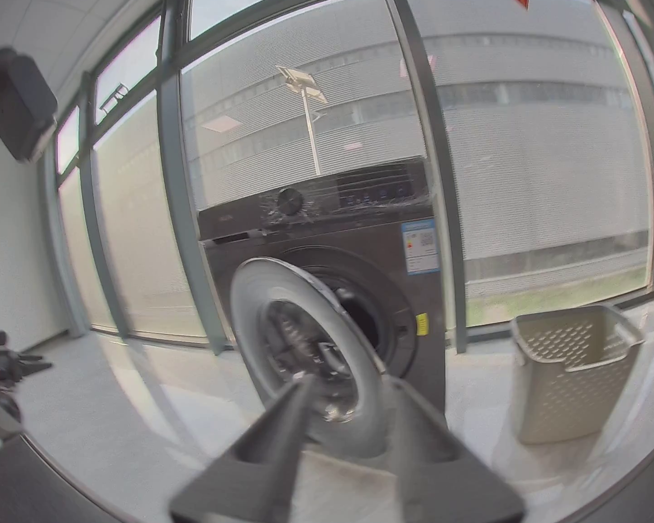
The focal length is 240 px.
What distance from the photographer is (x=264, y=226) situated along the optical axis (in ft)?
1.695

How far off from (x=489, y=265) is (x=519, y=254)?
15.8cm

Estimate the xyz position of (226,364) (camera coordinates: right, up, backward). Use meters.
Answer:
(-0.599, -0.613, -1.282)

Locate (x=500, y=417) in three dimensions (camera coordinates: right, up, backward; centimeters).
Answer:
(56.6, -52.7, -57.3)

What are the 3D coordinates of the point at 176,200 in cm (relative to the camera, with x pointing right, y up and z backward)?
(-90.5, 36.0, -125.5)

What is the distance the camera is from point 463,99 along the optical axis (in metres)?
0.768

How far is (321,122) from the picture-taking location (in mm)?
1025

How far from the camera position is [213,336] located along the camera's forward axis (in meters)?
1.424

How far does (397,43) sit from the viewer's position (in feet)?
2.700

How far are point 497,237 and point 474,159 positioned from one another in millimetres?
358

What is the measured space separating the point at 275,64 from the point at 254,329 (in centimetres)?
129.5

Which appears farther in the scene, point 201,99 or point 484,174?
point 201,99

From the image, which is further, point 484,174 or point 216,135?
point 216,135

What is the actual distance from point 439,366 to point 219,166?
1.399 metres

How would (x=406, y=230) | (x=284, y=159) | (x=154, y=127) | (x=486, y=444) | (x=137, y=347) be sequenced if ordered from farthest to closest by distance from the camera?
(x=137, y=347), (x=154, y=127), (x=284, y=159), (x=486, y=444), (x=406, y=230)

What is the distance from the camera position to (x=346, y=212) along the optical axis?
18.06 inches

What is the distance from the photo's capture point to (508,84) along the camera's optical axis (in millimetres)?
686

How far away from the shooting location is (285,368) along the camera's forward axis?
0.605 m

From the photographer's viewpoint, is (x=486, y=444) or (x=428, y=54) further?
(x=428, y=54)

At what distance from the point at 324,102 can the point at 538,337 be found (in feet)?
4.262

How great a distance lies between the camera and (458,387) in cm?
77.0

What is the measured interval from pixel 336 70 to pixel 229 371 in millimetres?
1663

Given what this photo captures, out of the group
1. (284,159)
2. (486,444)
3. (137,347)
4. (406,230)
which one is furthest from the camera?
(137,347)
